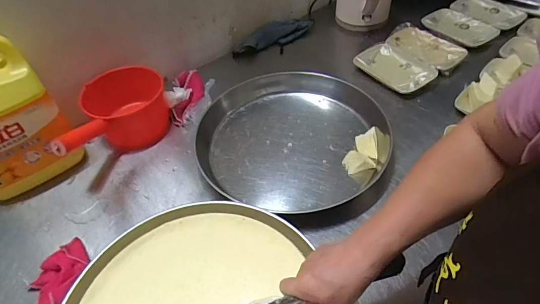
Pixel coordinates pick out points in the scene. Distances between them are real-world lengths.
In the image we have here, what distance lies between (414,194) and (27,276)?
0.61 m

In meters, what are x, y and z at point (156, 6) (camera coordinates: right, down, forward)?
(-0.272, -0.349, 0.844)

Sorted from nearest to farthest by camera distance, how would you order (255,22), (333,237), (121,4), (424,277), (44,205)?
1. (424,277)
2. (333,237)
3. (44,205)
4. (121,4)
5. (255,22)

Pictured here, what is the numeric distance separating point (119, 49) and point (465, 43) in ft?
2.93

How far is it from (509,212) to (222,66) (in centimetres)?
85.5

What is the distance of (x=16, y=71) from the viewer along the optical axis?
1.992 ft

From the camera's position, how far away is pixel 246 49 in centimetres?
100.5

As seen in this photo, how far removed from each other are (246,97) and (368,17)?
45.9cm

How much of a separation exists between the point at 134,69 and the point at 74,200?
0.31m

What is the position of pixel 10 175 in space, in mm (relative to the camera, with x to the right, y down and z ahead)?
(-488, 45, 662)

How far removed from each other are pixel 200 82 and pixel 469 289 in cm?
76.7

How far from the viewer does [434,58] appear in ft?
2.94

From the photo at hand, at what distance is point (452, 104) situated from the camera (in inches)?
31.47

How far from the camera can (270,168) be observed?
714 millimetres

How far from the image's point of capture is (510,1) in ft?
3.57

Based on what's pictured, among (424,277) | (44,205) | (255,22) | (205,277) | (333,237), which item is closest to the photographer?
(424,277)

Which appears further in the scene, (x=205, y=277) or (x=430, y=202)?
(x=205, y=277)

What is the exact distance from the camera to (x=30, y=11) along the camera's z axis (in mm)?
693

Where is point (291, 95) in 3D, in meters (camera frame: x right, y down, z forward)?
(0.054, -0.138, 0.862)

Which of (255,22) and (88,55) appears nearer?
(88,55)

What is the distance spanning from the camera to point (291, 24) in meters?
1.04

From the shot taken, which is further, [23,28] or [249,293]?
[23,28]

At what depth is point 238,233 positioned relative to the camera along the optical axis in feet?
1.87
